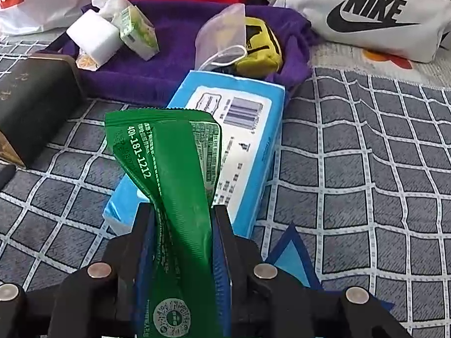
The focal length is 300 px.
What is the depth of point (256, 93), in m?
0.240
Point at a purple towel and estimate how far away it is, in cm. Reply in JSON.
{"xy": [176, 47], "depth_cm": 40.5}
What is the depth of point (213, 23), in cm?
36.9
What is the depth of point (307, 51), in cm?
34.5
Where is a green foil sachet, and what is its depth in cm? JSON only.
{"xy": [176, 195], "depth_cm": 11.6}
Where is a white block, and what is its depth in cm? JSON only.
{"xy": [95, 37], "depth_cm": 36.6}
